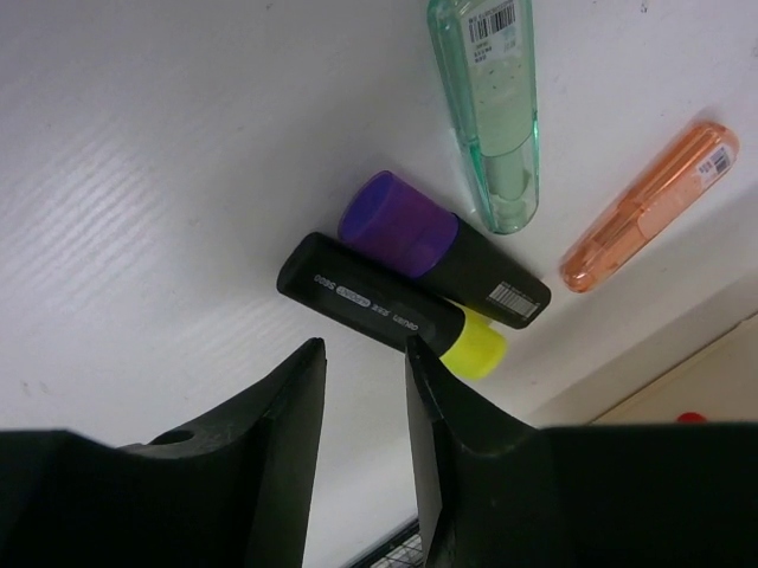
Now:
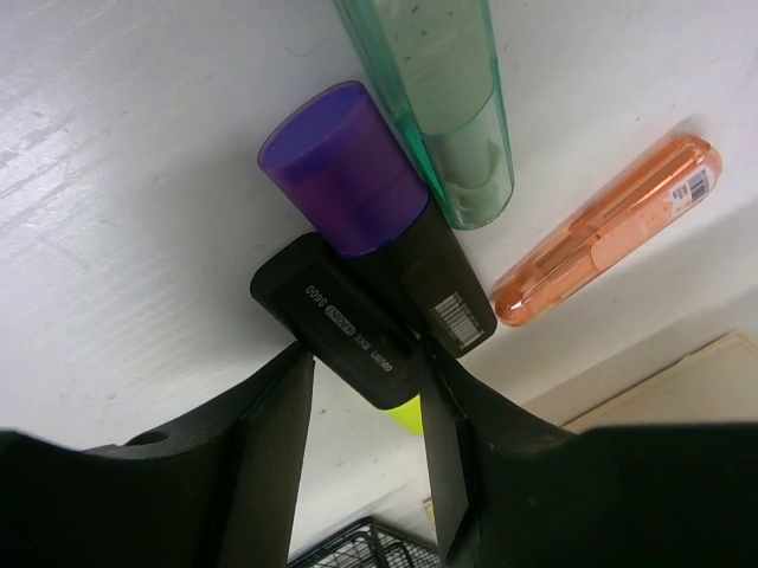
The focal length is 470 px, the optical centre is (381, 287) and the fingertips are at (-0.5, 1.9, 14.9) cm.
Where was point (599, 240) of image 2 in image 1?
[643, 213]
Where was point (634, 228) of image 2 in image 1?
[671, 201]
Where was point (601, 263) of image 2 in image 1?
[647, 232]
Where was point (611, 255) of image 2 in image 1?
[656, 224]
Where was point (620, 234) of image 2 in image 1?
[660, 207]
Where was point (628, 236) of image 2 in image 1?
[667, 207]
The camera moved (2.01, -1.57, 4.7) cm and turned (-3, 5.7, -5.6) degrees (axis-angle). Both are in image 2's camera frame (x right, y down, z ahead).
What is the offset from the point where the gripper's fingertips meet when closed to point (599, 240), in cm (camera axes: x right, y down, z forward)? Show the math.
In image 1: (643, 213)
Lens distortion: small
With the camera's turn undone = (643, 213) rotated by (3, -5.7, 5.6) degrees = (593, 215)
Disparity in y = 215 - 240 = -25 px
Pixels from centre = 215 - 287 = -72 px
Depth = (focal length × move down - pixels from centre × move ahead) / disparity = (470 × (-1.57) - (-72) × 4.7) / (-25) = (-737.9 - (-338.4)) / (-25) = -399.5 / (-25) = 16.0 cm
Right of the camera = (x - centre x) × depth / focal length = (599 - 381) × 16.0 / 470 = 7.4 cm
Down from the camera = (y - centre y) × depth / focal length = (240 - 287) × 16.0 / 470 = -1.6 cm
From the fingertips = (right, down, depth) - fingertips = (7.4, -1.6, 16.0) - (-0.5, 1.9, 14.9) = (7.9, -3.5, 1.1) cm
Between the fingers? no
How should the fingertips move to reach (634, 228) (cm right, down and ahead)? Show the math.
In image 1: (671, 201)
Lens distortion: small
With the camera's turn undone = (671, 201) rotated by (3, -5.7, 5.6) degrees = (620, 206)
Disparity in y = 206 - 228 = -22 px
Pixels from centre = 206 - 287 = -81 px
Depth = (focal length × move down - pixels from centre × move ahead) / disparity = (470 × (-1.57) - (-81) × 4.7) / (-22) = (-737.9 - (-380.7)) / (-22) = -357.2 / (-22) = 16.2 cm
Right of the camera = (x - centre x) × depth / focal length = (634 - 381) × 16.2 / 470 = 8.7 cm
Down from the camera = (y - centre y) × depth / focal length = (228 - 287) × 16.2 / 470 = -2.0 cm
From the fingertips = (right, down, depth) - fingertips = (8.7, -2.0, 16.2) - (-0.5, 1.9, 14.9) = (9.2, -3.9, 1.3) cm
Between the fingers? no
